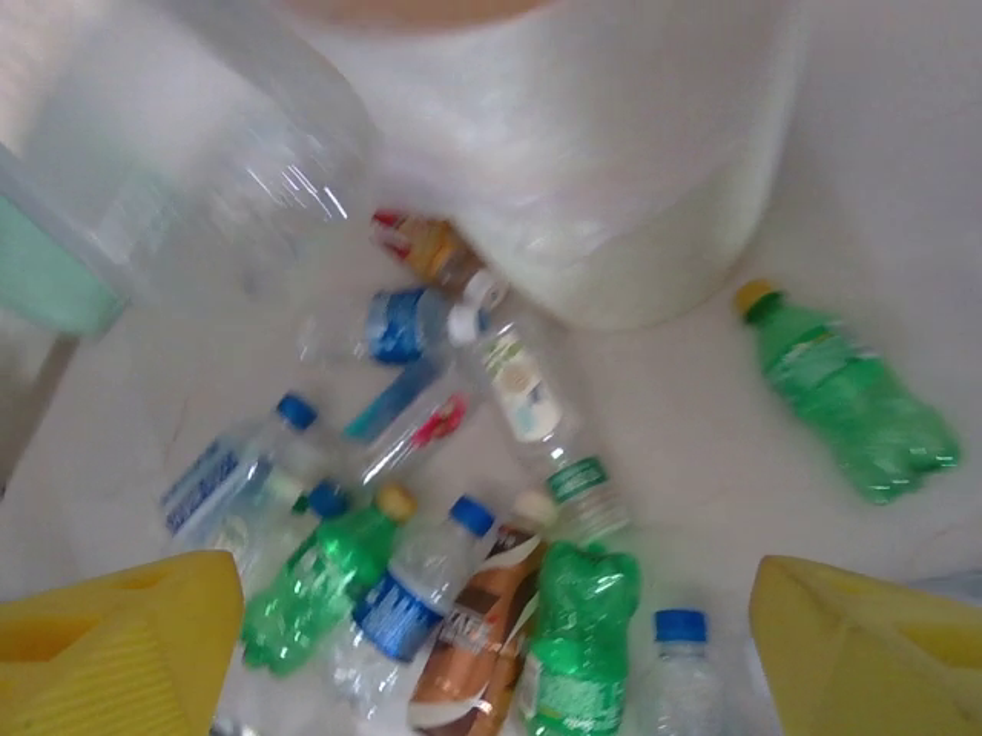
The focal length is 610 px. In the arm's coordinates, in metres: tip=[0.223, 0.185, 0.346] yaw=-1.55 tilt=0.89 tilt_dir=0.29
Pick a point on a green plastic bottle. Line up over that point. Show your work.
Green plastic bottle: pixel (840, 391)
Going straight down, the gripper lands at: (654, 604)
Gap right in the picture: about 0.118 m
Gap up in the picture: about 0.114 m
Picture right, in the arm's axes = (cos(yaw), sin(yaw)) = (cos(-1.55), sin(-1.55)) = (0.021, -1.000)
Picture up, in the arm's axes = (-sin(yaw), cos(yaw)) = (1.000, 0.021)
Move = gap right * picture right + gap up * picture up = 0.118 * (0.021, -1.000) + 0.114 * (1.000, 0.021) = (0.116, -0.116) m
New position = tip + move = (0.223, 0.185) + (0.116, -0.116) = (0.339, 0.069) m
Distance to move = sqrt(0.116^2 + (-0.116)^2) = 0.164 m
Lined up already (within 0.02 m)? 0.164 >= 0.02, so no
